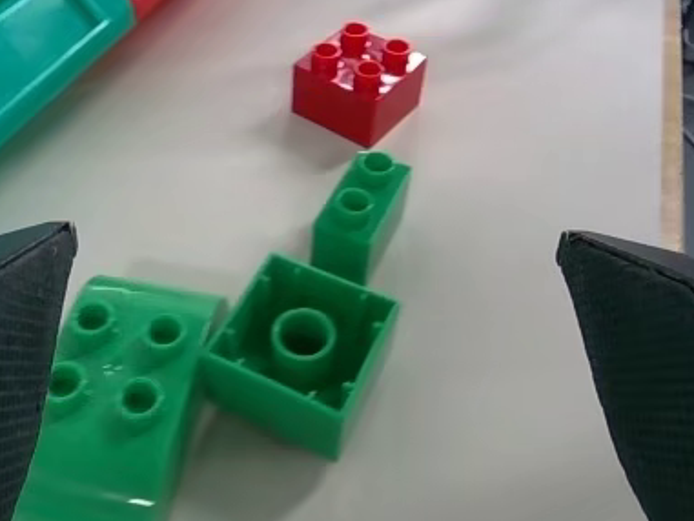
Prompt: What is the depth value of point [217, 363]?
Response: Around 5.7 in

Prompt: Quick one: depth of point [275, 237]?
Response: Around 7.5 in

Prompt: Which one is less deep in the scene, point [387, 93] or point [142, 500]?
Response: Point [142, 500]

